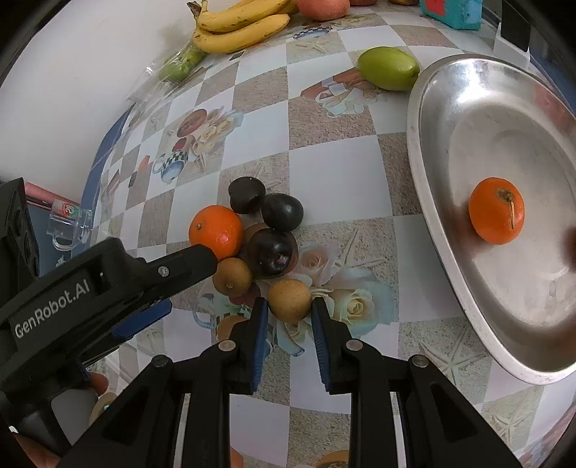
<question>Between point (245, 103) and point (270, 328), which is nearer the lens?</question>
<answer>point (270, 328)</answer>
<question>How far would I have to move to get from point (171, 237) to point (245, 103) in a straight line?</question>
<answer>6.1 inches</answer>
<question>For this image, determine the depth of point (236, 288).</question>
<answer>5.2 inches</answer>
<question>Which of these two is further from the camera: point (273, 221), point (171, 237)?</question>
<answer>point (171, 237)</answer>
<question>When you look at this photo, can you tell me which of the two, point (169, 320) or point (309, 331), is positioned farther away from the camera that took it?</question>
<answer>point (169, 320)</answer>
